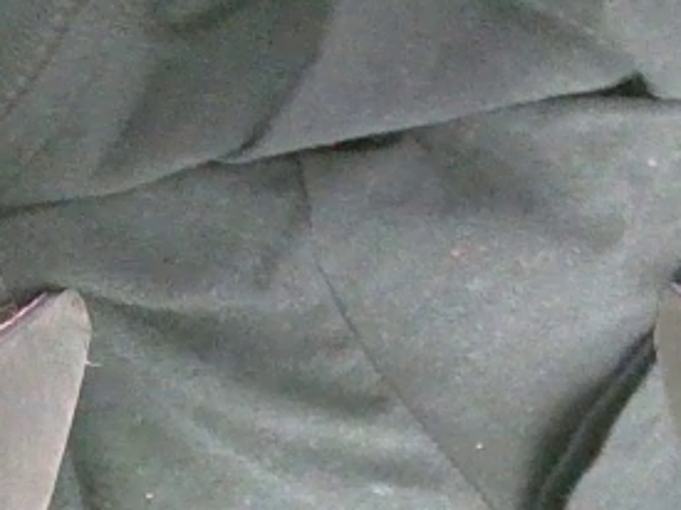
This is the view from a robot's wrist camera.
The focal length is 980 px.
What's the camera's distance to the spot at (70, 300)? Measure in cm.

14.7

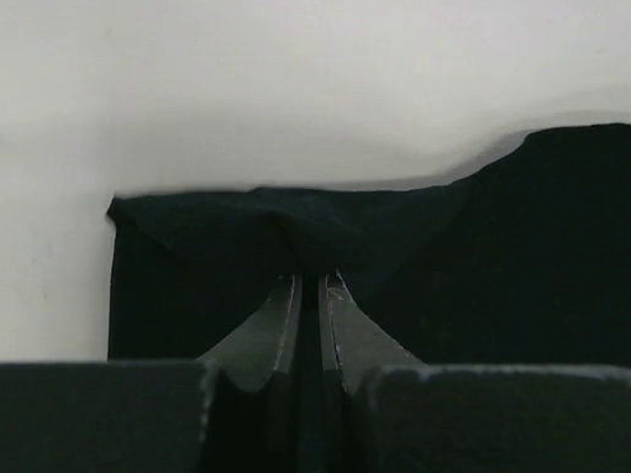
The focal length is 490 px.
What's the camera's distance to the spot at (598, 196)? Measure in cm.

33.2

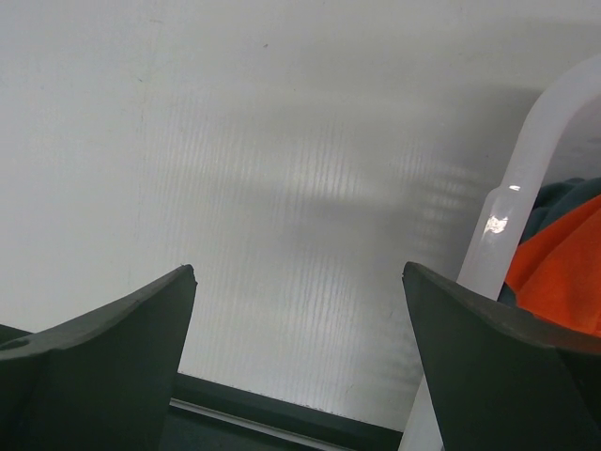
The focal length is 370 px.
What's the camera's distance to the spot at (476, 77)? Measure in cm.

23.1

